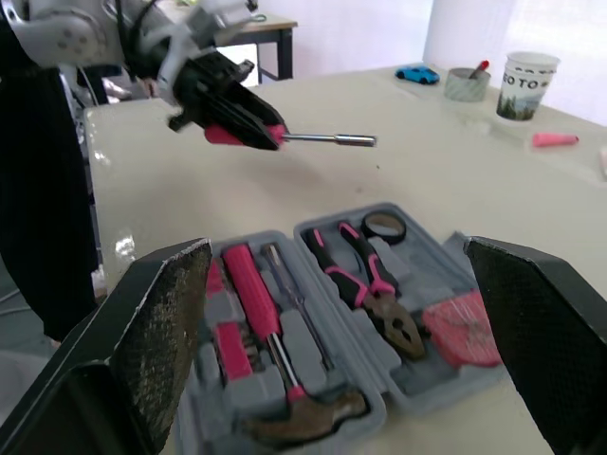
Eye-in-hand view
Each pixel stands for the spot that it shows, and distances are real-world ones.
Can you estimate how far pixel x=269, y=442 is from pixel x=550, y=391? A rough figure will do.
18 cm
Is it pixel x=550, y=391 or pixel x=269, y=442 that's closer to the camera?
Pixel x=550, y=391
Need depth of pixel x=109, y=53 from the camera. A rough figure will do.
33 cm
Pixel x=475, y=101: less than 90 cm from camera? Return a boolean.
True
Estimate the true distance between pixel x=351, y=425 and pixel x=475, y=101. A rough figure will do.
66 cm
What's the distance to pixel x=451, y=71 from the camera position? A rough figure will do.
70 cm
I'd like the distance from the camera to pixel x=351, y=425. A rough figure will do.
22 cm
